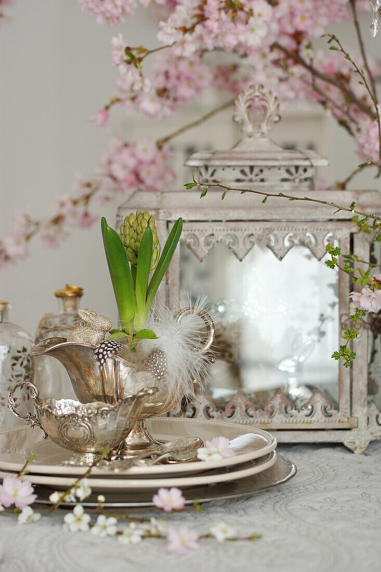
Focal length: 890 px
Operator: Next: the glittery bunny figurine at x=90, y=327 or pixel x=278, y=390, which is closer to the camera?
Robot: glittery bunny figurine at x=90, y=327
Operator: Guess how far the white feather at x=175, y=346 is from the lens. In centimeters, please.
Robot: 91.0
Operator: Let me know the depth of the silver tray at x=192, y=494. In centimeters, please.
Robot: 81.4
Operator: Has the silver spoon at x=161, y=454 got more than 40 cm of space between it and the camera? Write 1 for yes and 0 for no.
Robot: 1
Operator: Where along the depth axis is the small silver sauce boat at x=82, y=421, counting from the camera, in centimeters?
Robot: 82.5
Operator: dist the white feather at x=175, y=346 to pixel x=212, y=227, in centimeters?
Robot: 22.6
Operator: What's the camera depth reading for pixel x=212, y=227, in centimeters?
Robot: 108.9
